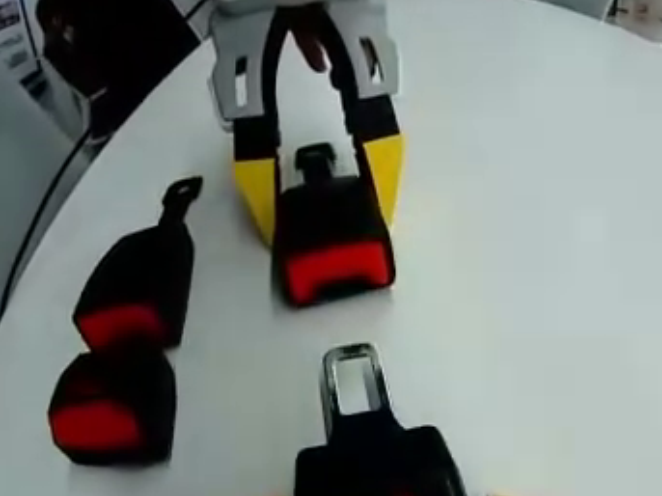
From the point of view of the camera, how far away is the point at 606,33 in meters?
0.740

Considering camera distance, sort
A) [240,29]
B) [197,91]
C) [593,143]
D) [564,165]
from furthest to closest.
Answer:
1. [197,91]
2. [593,143]
3. [564,165]
4. [240,29]

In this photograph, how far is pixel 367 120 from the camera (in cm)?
20.3

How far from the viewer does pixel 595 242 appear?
0.198 m

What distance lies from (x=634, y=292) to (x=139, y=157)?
416mm

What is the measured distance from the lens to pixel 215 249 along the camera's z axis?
0.230m

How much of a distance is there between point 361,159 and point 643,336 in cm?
16.7

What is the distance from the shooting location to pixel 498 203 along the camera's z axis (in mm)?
232

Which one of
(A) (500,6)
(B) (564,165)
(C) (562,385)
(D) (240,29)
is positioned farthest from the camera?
(A) (500,6)

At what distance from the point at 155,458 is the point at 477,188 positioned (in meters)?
0.230

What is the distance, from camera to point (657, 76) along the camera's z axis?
0.493 metres

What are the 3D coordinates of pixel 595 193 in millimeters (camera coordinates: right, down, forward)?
(176, -45, 235)

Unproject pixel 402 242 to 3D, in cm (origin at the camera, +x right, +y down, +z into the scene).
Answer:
(3.7, -0.3, 21.4)

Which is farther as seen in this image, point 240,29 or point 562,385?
point 240,29

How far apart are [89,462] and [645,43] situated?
49.02 inches

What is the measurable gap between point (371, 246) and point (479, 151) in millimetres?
164

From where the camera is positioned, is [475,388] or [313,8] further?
[313,8]

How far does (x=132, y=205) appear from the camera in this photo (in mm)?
295

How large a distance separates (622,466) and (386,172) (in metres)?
0.173

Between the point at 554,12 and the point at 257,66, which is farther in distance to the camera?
the point at 554,12

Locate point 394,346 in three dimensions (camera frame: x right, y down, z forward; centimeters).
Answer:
(2.6, 4.0, 16.3)

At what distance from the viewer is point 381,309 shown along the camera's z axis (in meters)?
0.179

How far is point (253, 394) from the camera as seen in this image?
154 mm
